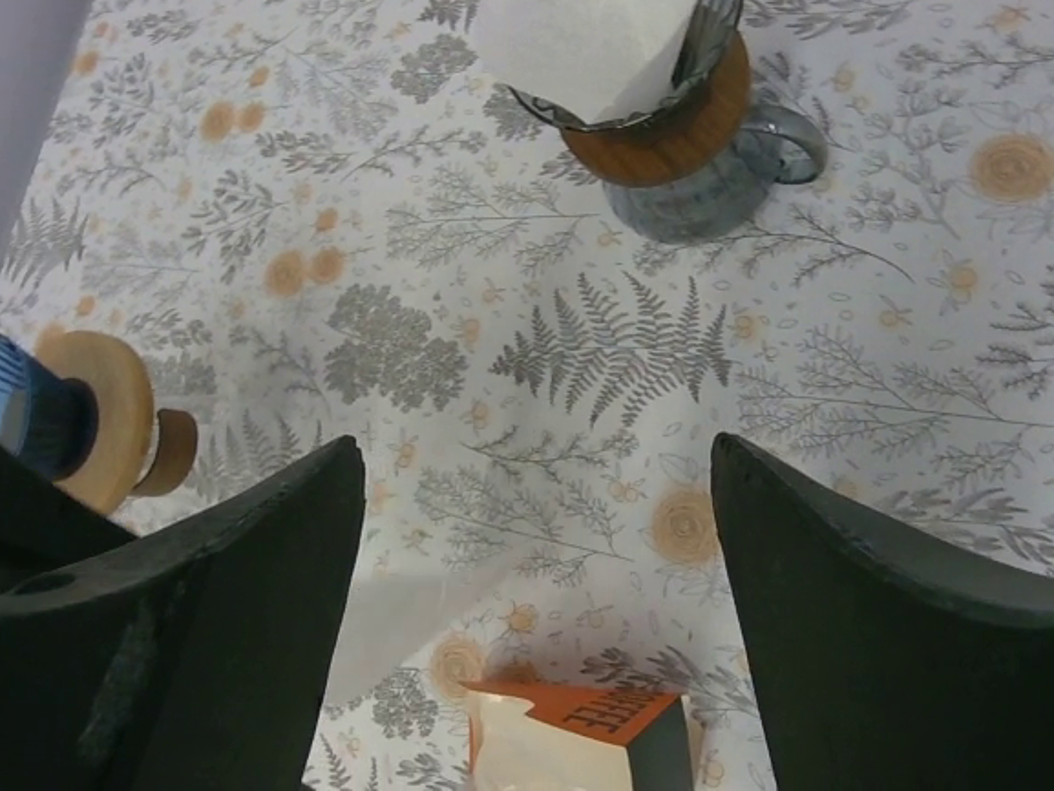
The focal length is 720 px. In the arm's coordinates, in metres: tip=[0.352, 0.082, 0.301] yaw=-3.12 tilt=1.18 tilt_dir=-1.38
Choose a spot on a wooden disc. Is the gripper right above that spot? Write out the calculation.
Wooden disc: at (654, 152)
Where the gripper would land: (735, 521)
Offset right in the picture ≈ -0.007 m
Offset up in the picture ≈ 0.170 m
Picture right, in the arm's axes = (cos(yaw), sin(yaw)) = (cos(-3.12), sin(-3.12)) = (-1.000, -0.022)
Picture up, in the arm's axes = (-sin(yaw), cos(yaw)) = (0.022, -1.000)
Move = offset right × picture right + offset up × picture up = -0.007 × (-1.000, -0.022) + 0.170 × (0.022, -1.000) = (0.011, -0.170) m
Target = tip + move = (0.352, 0.082) + (0.011, -0.170) = (0.363, -0.088) m
Length of the move = √(0.011² + (-0.170)²) = 0.170 m
Lined up (within 0.02 m)? 0.170 ≥ 0.02, so no
